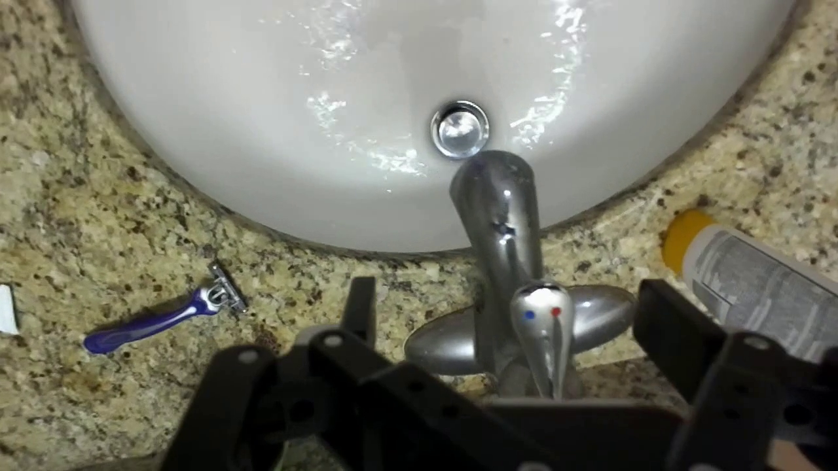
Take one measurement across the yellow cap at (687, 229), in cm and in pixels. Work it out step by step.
Real size: about 3.8 cm
Opposite edges: (666, 264), (699, 211)
Apparent size = sqrt((699 - 666)^2 + (264 - 211)^2) = 62 px
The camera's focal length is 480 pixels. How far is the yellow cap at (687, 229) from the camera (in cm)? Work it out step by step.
Distance from the camera = focal length * real size / apparent size = 480 * 3.8 / 62 = 29.4 cm
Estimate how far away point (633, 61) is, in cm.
27.7
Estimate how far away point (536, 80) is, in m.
0.281
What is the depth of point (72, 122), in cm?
28.8
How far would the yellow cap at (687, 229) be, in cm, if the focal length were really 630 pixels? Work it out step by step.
Distance from the camera = focal length * real size / apparent size = 630 * 3.8 / 62 = 38.6 cm
